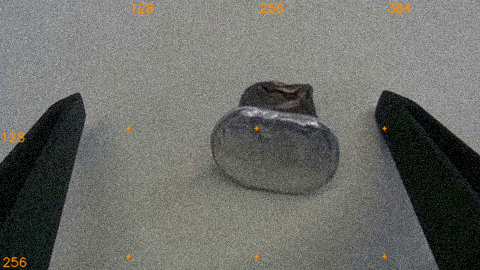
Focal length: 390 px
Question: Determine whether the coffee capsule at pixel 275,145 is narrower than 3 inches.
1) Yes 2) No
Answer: 1

